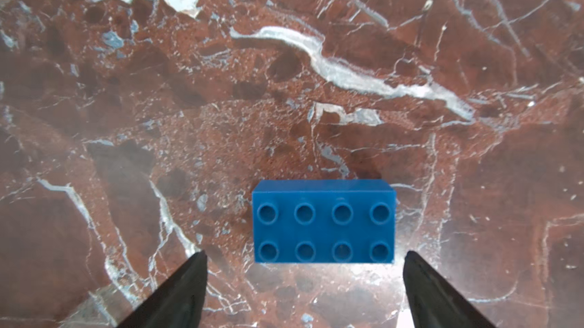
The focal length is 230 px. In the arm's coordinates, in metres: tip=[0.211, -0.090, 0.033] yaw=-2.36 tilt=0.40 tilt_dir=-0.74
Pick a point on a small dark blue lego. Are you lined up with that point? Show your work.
Small dark blue lego: pixel (317, 220)
Going straight down, the gripper lands at: (302, 259)
Gap right in the picture ≈ 0.006 m
Gap up in the picture ≈ 0.015 m
Picture right, in the arm's axes = (cos(yaw), sin(yaw)) = (cos(-2.36), sin(-2.36)) = (-0.710, -0.704)
Picture up, in the arm's axes = (-sin(yaw), cos(yaw)) = (0.704, -0.710)
Move = gap right · picture right + gap up · picture up = 0.006 · (-0.710, -0.704) + 0.015 · (0.704, -0.710) = (0.006, -0.015) m
Target = tip + move = (0.211, -0.090) + (0.006, -0.015) = (0.217, -0.105) m
Length of the move = √(0.006² + (-0.015)²) = 0.016 m
Lined up (within 0.02 m)? 0.016 < 0.02, so yes
